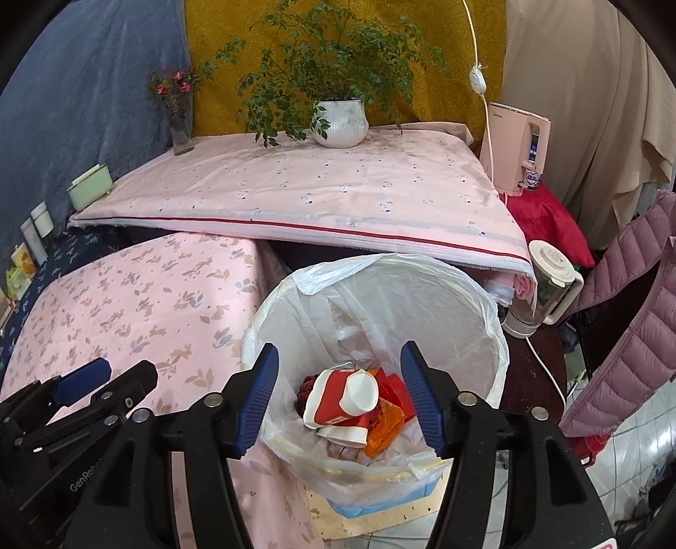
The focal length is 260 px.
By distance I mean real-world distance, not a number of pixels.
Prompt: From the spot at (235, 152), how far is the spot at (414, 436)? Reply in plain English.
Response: 84.5 centimetres or so.

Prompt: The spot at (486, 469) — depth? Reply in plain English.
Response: About 4.4 centimetres.

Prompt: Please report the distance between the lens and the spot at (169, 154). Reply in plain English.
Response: Roughly 91.7 centimetres from the viewpoint.

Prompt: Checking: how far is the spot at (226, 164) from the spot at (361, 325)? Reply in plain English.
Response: Close to 56.9 centimetres.

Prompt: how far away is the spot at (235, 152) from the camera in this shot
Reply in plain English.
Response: That's 69.4 centimetres.

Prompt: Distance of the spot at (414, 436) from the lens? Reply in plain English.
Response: 31.7 centimetres or so.

